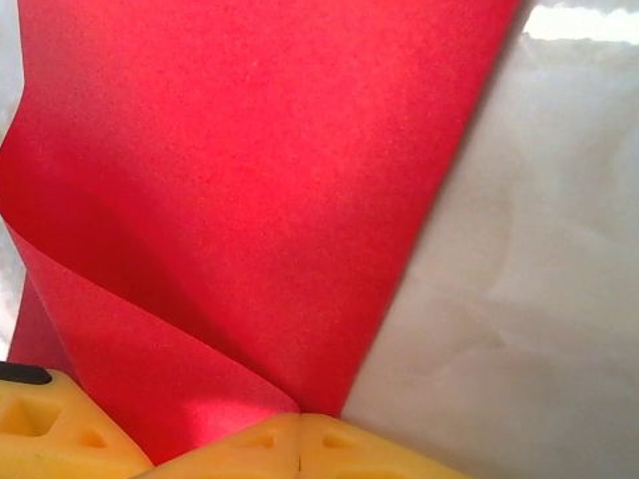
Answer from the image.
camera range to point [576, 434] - 2.5 in.
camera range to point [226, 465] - 2.8 in.
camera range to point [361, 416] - 3.3 in.
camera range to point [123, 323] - 4.0 in.
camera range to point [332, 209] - 2.8 in.
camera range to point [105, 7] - 3.3 in.
